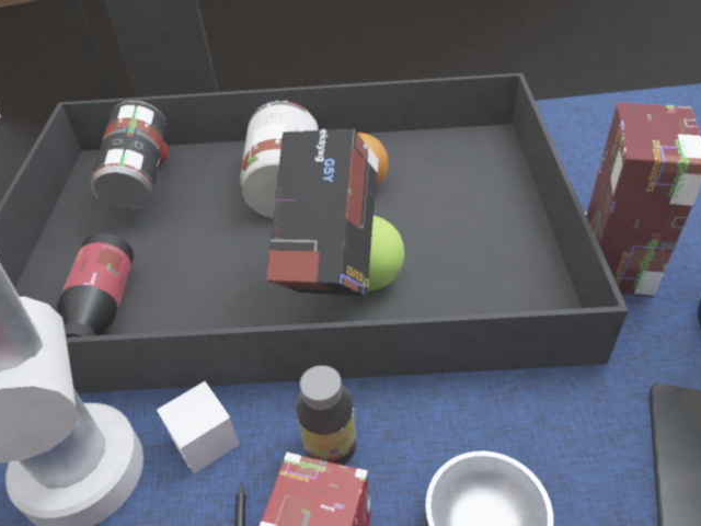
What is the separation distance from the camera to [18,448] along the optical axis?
410 mm

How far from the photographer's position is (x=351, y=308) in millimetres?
629

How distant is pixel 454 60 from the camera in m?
2.327

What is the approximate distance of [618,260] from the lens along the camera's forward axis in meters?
0.595

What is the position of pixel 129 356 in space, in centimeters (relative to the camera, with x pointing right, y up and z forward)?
(-19.1, -8.1, 54.2)

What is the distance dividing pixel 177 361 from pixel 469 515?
27.4cm

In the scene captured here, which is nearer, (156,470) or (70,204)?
(156,470)

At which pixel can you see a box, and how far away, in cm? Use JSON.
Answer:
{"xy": [645, 191], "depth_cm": 53.5}

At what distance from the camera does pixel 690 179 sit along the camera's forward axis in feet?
1.698

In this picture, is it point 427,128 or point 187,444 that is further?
point 427,128

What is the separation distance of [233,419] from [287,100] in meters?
0.436

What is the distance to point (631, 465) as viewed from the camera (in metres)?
0.499

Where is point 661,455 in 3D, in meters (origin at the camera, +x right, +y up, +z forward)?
(0.247, -0.153, 0.495)

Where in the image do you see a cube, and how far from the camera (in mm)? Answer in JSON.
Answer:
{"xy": [198, 426], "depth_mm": 497}

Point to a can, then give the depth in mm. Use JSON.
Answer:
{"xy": [129, 156], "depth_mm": 683}

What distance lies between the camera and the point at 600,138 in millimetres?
815

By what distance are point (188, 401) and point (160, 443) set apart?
0.056 metres

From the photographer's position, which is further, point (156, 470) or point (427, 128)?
point (427, 128)

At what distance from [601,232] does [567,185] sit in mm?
74

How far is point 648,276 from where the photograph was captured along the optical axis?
60.1 cm
